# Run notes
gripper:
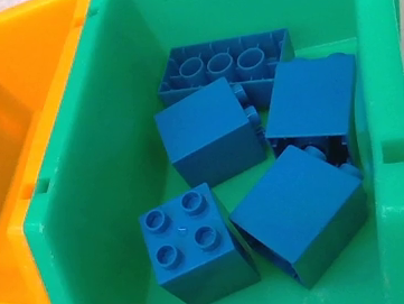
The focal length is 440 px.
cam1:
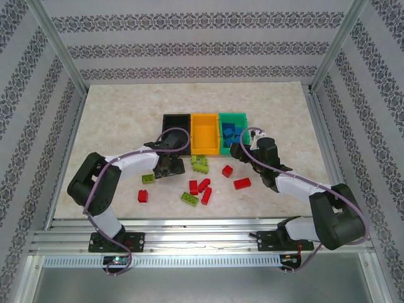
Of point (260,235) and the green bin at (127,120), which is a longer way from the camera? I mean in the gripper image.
green bin at (127,120)
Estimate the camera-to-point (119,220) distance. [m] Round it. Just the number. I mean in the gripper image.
0.19
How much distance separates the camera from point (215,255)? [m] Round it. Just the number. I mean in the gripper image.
0.16
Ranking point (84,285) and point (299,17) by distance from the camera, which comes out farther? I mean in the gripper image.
point (299,17)
